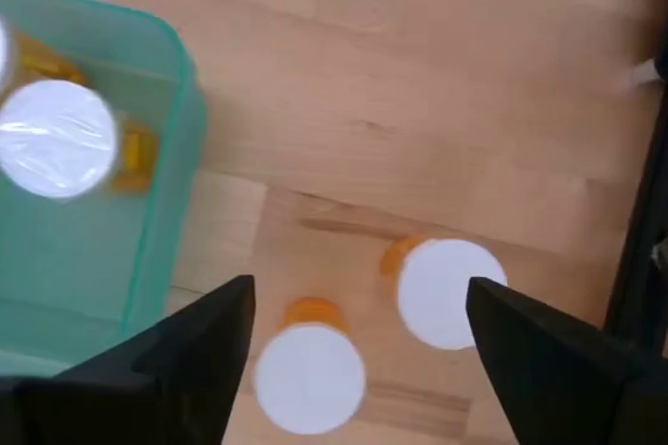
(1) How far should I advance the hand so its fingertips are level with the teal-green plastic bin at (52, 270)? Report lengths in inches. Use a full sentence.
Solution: Projected onto the approach axis, the distance from the fingertips to the teal-green plastic bin at (52, 270) comes to 3.9 inches.
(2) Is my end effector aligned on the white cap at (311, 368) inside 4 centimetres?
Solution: no
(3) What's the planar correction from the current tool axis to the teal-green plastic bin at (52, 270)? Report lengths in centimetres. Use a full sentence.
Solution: To center the teal-green plastic bin at (52, 270) on the tool axis, the gripper moves 16.3 centimetres to the left and 4.8 centimetres down.
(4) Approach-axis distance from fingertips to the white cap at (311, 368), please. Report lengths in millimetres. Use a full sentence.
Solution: In the gripper's forward direction, the gap from the tips to the white cap at (311, 368) measures 33 millimetres.
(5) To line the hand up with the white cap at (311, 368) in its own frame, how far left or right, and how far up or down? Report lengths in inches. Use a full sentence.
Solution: The alignment correction needed for the white cap at (311, 368) in gripper coordinates is 0.7 inches to the left and 2.2 inches down.
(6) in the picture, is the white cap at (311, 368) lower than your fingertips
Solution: Yes.
